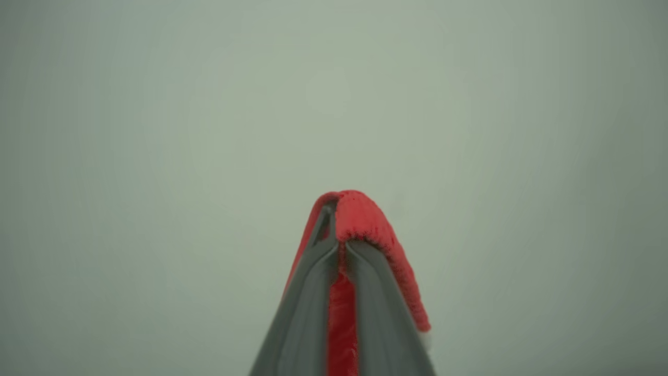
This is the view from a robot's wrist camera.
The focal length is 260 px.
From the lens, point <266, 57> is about 38.9 cm away.
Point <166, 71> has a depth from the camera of 38.6 cm.
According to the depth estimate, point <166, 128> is 40.0 cm from the camera.
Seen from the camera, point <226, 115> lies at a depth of 40.0 cm.
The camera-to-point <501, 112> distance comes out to 41.0 cm.
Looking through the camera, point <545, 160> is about 42.9 cm away.
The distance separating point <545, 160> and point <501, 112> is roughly 11.8 cm.
